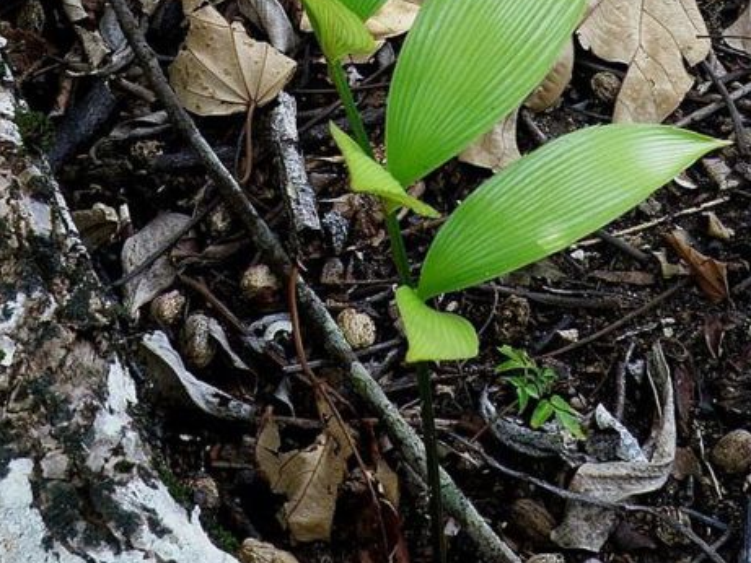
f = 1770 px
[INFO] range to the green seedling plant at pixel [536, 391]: 624 mm
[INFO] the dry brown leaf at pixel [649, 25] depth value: 698 mm
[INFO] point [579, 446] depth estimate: 619 mm
